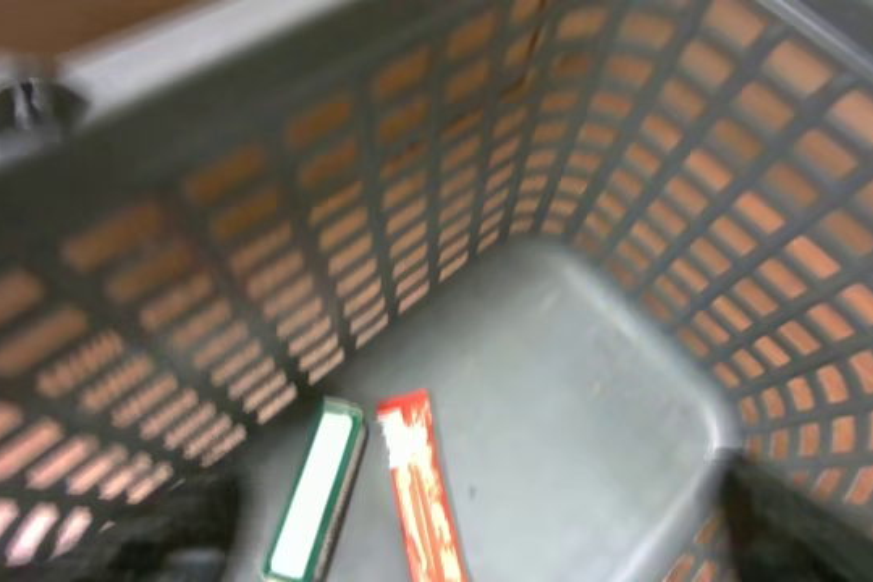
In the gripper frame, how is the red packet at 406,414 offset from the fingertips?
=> left: 5.1 cm, then down: 15.0 cm, then forward: 20.2 cm
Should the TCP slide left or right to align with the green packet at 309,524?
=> left
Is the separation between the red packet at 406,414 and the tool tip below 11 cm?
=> no
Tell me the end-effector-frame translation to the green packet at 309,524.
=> left: 9.7 cm, then down: 17.2 cm, then forward: 13.4 cm
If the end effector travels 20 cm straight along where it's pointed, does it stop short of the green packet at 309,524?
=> no
